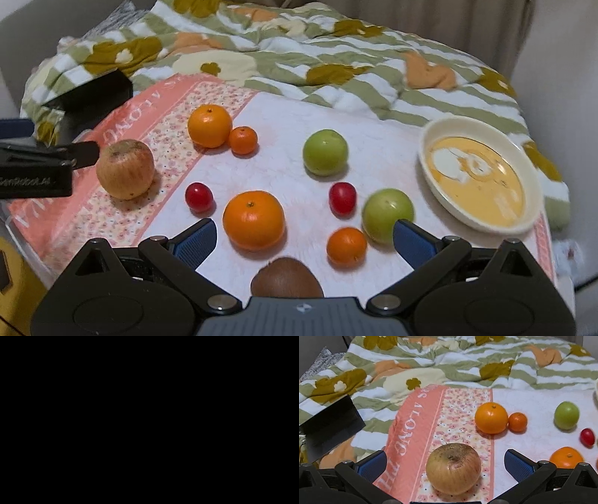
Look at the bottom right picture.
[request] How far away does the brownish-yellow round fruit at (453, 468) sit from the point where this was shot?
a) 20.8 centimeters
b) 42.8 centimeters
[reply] a
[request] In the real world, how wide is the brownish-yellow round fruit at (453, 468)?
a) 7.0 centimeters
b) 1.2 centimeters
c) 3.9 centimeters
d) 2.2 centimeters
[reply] a
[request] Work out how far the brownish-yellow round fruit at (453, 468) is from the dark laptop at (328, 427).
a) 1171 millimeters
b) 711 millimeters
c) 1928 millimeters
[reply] b
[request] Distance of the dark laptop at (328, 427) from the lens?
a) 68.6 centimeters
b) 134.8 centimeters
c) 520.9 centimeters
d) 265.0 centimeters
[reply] a
